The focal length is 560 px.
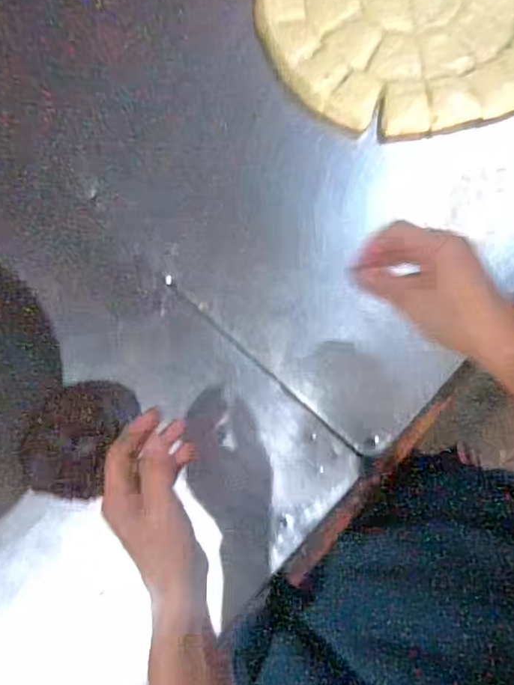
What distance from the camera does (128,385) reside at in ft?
1.882

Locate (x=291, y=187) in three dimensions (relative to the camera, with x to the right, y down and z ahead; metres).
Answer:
(0.036, -0.157, 0.593)

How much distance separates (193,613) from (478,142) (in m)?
0.514

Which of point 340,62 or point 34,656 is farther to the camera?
point 340,62

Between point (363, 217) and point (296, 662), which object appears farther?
point (363, 217)

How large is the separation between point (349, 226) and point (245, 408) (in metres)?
0.211

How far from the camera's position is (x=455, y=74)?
590mm

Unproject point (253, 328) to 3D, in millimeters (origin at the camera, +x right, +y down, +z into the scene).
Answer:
(-3, -12, 564)

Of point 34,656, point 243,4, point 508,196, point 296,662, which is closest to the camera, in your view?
point 296,662

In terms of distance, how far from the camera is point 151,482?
395 millimetres

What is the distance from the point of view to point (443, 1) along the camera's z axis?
606mm

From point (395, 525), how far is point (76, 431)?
0.325m

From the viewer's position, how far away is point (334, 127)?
598mm

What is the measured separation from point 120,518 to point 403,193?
1.358ft

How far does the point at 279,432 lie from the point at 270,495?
0.204ft

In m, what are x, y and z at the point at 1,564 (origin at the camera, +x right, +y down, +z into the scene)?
(-0.247, 0.216, 0.525)

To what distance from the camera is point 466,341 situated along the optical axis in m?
0.391

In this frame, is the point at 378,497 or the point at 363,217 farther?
the point at 363,217

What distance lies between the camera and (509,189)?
22.27 inches

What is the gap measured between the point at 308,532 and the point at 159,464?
0.189 metres

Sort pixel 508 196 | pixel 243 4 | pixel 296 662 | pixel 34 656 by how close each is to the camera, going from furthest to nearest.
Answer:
pixel 243 4
pixel 508 196
pixel 34 656
pixel 296 662

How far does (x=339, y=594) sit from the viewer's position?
0.476 metres

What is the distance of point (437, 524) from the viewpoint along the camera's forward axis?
1.585 ft
